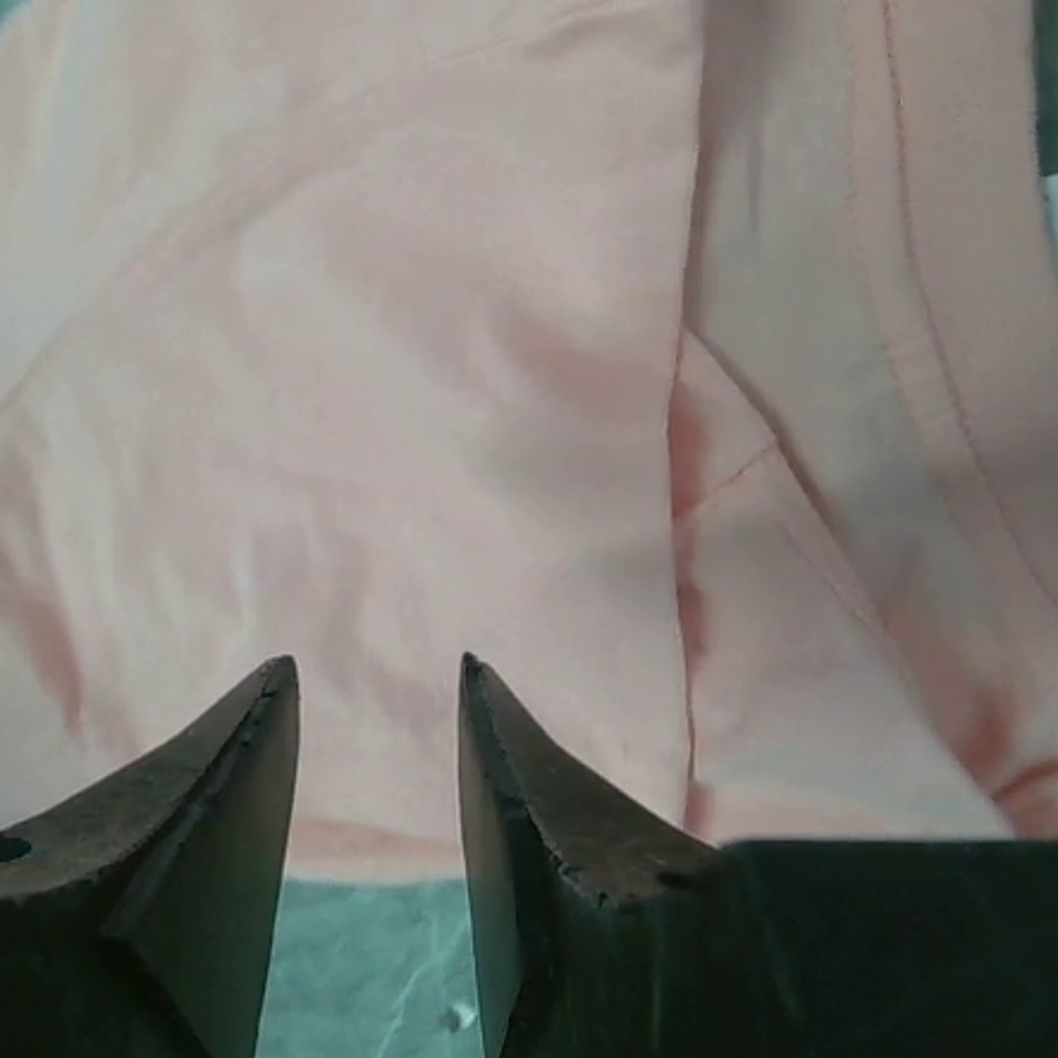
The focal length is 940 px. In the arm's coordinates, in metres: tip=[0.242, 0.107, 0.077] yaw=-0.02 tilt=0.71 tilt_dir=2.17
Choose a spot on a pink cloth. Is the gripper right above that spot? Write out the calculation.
Pink cloth: pixel (610, 347)
Spot straight below the gripper: (529, 563)
Error right in the image ≈ 0.015 m
Error up in the image ≈ 0.047 m
Image right, in the arm's axes = (cos(yaw), sin(yaw)) = (cos(-0.02), sin(-0.02)) = (1.000, -0.020)
Image up, in the arm's axes = (-sin(yaw), cos(yaw)) = (0.020, 1.000)
Move = error right · image right + error up · image up = 0.015 · (1.000, -0.020) + 0.047 · (0.020, 1.000) = (0.016, 0.047) m
Goal = tip + move = (0.242, 0.107) + (0.016, 0.047) = (0.258, 0.154) m
Distance to move = √(0.016² + 0.047²) = 0.050 m
Lined up (within 0.02 m)? 0.050 ≥ 0.02, so no
